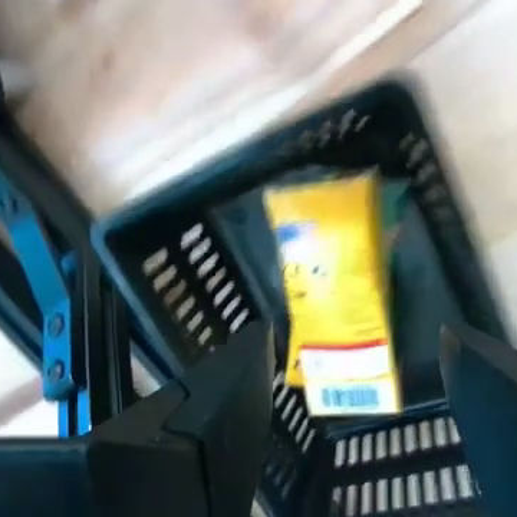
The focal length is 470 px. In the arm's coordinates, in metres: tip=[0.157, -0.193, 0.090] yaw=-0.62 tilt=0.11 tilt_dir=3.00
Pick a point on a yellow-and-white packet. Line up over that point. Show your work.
Yellow-and-white packet: at (333, 287)
Where the gripper would land: (355, 257)
Error right in the image ≈ -0.007 m
Error up in the image ≈ -0.013 m
Image right, in the arm's axes = (cos(yaw), sin(yaw)) = (cos(-0.62), sin(-0.62)) = (0.814, -0.581)
Image up, in the arm's axes = (-sin(yaw), cos(yaw)) = (0.581, 0.814)
Move = error right * image right + error up * image up = -0.007 * (0.814, -0.581) + (-0.013) * (0.581, 0.814) = (-0.013, -0.007) m
Goal = tip + move = (0.157, -0.193) + (-0.013, -0.007) = (0.144, -0.200) m
Length of the move = sqrt((-0.013)^2 + (-0.007)^2) = 0.015 m
Already lined up (within 0.02 m)? 0.015 < 0.02, so yes
